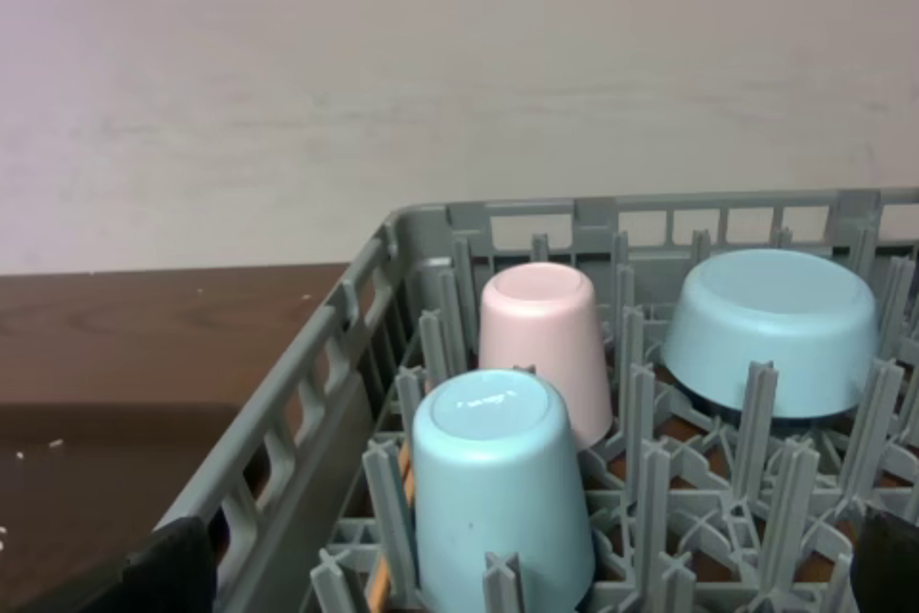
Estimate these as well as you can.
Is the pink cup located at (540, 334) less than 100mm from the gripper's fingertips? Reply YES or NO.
NO
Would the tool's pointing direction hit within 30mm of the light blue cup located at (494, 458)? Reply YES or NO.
NO
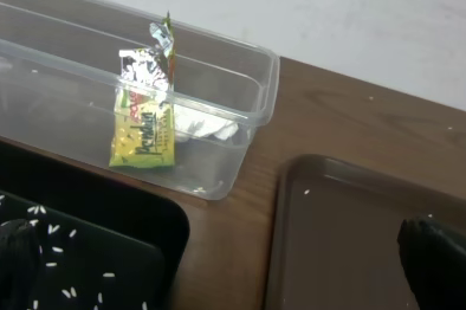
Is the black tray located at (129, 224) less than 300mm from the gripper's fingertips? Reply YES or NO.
YES
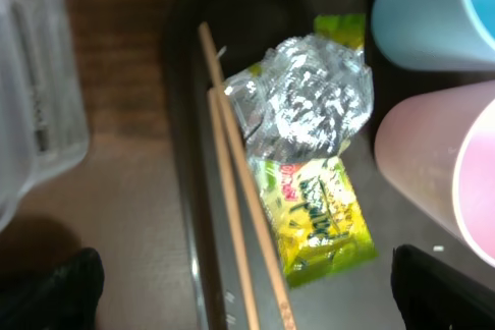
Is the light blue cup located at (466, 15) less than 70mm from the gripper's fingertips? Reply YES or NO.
NO
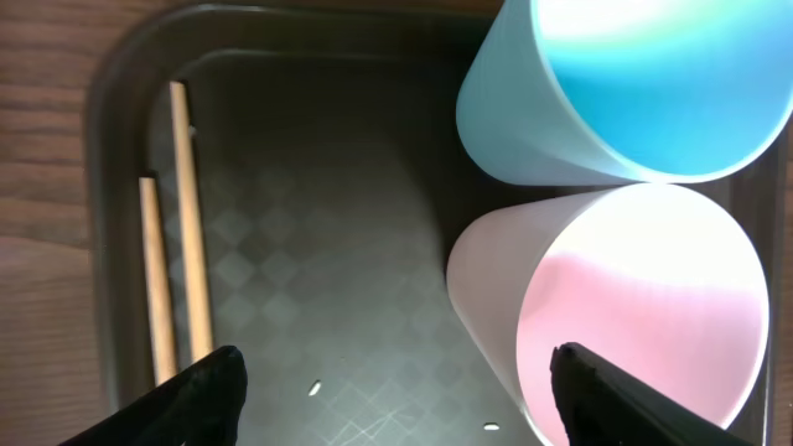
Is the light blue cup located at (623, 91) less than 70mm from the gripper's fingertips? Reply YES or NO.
NO
